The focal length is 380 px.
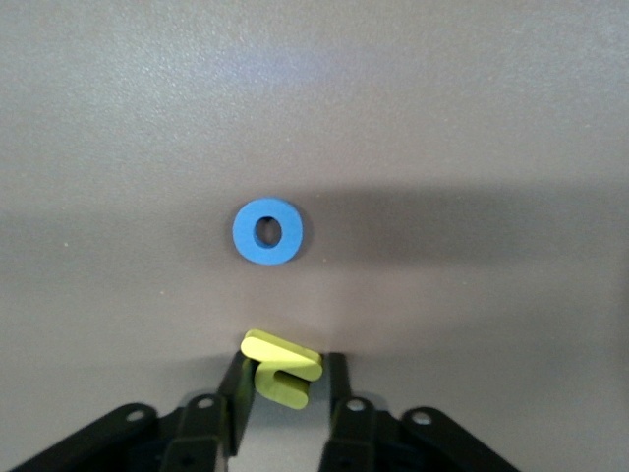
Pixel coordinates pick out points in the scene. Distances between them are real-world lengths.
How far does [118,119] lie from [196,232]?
1.92 inches

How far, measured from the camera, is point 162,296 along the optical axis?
15.1 centimetres

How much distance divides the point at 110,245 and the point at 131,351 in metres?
0.04

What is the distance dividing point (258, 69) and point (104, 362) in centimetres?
13.3

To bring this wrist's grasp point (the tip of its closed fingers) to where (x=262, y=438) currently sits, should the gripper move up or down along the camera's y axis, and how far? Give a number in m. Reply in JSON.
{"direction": "down", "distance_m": 0.028}

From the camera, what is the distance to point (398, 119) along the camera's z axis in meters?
0.14

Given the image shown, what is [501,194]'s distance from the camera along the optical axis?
140 mm

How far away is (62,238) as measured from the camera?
14.6 centimetres

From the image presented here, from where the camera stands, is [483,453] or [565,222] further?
[565,222]

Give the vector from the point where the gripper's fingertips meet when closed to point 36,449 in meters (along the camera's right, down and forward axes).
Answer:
(-0.114, 0.035, 0.004)

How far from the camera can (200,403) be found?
11.7 centimetres

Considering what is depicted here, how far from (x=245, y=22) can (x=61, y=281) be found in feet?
0.40

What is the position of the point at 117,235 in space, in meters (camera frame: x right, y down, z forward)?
(-0.077, -0.001, 0.146)

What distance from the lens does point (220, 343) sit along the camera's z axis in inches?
6.11

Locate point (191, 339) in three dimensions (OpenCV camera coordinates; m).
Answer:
(-0.051, 0.042, 0.155)

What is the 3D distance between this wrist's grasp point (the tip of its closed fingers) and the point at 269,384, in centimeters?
1.8

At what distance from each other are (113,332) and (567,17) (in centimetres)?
20.4

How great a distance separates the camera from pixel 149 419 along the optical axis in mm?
109

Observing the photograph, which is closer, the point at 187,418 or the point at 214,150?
the point at 187,418

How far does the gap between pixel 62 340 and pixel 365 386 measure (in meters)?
0.13

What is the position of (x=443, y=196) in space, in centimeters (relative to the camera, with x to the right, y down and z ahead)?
(4.7, -1.5, 14.0)

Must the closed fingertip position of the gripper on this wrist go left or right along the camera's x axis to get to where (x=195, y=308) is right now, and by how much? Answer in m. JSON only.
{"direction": "left", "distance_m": 0.038}

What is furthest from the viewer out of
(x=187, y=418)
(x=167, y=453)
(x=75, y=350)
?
(x=75, y=350)

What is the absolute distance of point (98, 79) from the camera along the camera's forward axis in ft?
0.44

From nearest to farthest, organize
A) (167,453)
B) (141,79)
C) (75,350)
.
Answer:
(167,453), (141,79), (75,350)

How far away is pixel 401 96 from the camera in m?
0.13

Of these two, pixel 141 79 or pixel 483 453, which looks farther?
pixel 141 79
